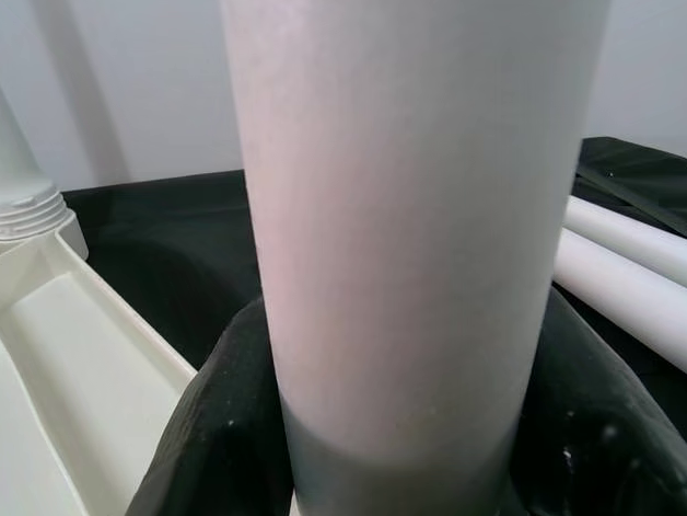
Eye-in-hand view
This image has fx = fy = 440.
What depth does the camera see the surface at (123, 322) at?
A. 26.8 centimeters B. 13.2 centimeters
A
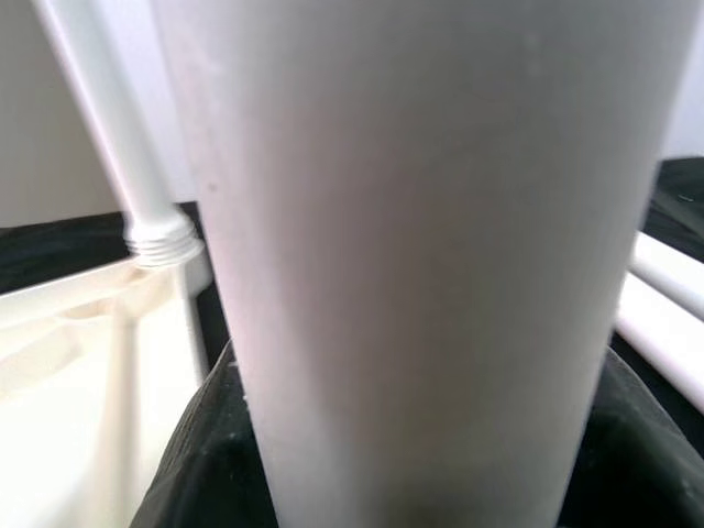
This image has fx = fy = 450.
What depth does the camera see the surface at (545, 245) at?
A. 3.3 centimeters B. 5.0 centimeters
B
